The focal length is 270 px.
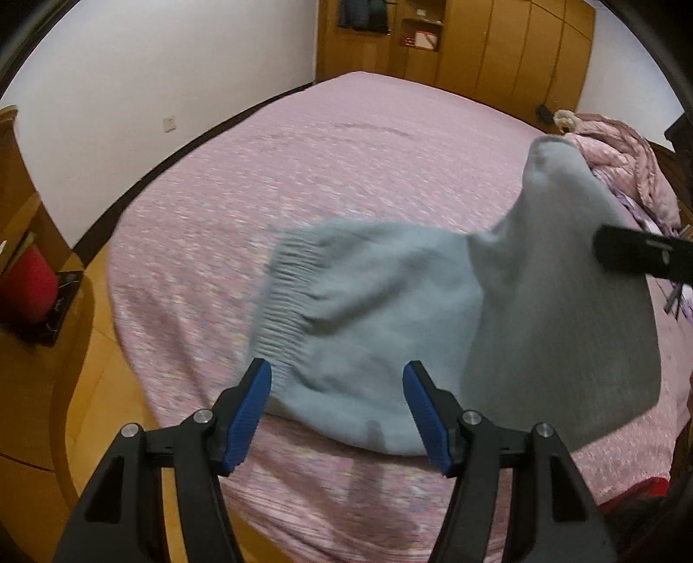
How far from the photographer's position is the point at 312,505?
13.2cm

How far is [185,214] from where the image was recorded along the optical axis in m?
0.254

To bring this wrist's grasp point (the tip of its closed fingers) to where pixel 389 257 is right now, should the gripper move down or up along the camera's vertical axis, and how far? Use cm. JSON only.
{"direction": "up", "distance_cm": 6.2}

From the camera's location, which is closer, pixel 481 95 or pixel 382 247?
pixel 382 247

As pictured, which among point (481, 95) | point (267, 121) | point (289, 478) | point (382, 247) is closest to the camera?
point (289, 478)

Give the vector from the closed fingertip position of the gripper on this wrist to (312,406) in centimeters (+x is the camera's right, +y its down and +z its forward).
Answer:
(-1.5, 3.4, 2.2)

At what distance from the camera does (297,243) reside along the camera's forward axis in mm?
191

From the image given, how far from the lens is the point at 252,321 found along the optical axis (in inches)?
7.75

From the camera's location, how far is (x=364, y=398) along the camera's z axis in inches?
6.38

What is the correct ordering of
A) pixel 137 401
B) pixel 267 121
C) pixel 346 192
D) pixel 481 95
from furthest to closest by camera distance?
pixel 481 95, pixel 137 401, pixel 267 121, pixel 346 192

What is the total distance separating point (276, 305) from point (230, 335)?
0.170ft

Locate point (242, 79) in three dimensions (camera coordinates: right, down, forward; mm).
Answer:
(-659, -1497, 1325)

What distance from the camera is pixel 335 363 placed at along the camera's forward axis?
0.168m

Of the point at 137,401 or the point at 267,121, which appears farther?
the point at 137,401

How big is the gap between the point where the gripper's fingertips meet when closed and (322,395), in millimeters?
41

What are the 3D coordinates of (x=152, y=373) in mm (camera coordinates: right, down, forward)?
(-172, 74, 198)

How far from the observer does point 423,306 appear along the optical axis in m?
0.189

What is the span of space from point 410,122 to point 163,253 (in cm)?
54.9

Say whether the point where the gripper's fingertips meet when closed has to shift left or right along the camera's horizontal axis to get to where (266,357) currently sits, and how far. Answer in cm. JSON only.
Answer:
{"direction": "left", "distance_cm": 4.4}

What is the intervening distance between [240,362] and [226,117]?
1.905 metres

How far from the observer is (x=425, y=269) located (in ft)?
0.648

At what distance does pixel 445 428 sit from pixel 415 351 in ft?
0.361

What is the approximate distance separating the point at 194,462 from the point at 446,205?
0.333m

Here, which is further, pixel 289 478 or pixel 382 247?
pixel 382 247

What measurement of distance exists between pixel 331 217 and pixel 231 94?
181.0 centimetres

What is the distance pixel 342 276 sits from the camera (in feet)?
0.610

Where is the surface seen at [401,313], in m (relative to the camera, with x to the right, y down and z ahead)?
(0.046, 0.014, 0.187)
